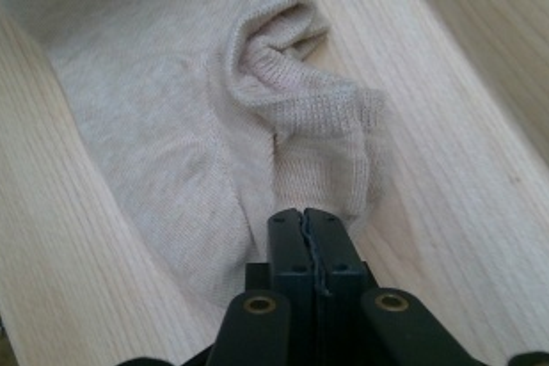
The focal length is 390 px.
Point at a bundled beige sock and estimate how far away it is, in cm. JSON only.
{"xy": [233, 135], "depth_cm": 12.0}
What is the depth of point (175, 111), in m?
0.126
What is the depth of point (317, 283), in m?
0.066
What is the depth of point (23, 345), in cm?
11.9
